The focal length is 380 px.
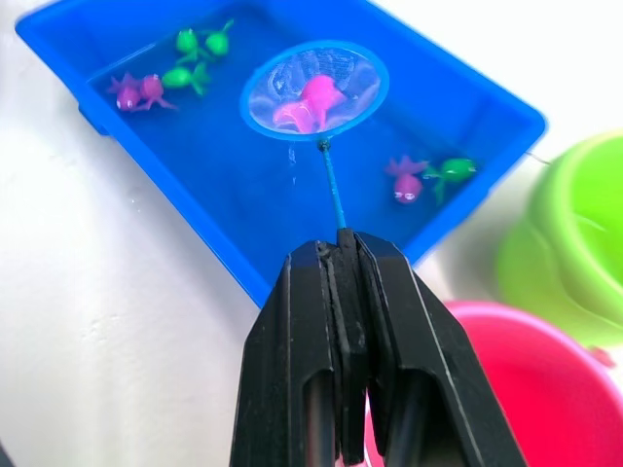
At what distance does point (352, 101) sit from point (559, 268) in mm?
134

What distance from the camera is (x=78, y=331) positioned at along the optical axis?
24.5cm

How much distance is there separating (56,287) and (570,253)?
305 mm

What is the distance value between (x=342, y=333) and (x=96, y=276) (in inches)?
9.80

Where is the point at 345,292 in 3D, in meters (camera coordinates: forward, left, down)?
(0.070, -0.007, 0.012)

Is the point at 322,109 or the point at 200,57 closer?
the point at 322,109

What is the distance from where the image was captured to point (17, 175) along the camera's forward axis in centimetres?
29.8

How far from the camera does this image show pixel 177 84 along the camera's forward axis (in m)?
0.305

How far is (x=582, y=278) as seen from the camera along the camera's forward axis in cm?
17.7

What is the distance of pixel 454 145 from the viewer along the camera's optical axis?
0.271 meters

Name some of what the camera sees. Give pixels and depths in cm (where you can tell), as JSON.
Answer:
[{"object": "tub", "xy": [175, 194], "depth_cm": 21.3}, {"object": "net", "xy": [314, 89]}]

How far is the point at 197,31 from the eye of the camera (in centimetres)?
33.4

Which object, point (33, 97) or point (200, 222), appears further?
point (33, 97)

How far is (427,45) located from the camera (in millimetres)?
255

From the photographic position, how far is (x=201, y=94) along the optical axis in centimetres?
30.8

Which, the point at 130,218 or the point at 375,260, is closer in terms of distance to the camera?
the point at 375,260

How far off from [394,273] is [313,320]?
1.8 cm

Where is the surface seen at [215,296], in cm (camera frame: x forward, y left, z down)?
(25.5, 6.2, 4.4)
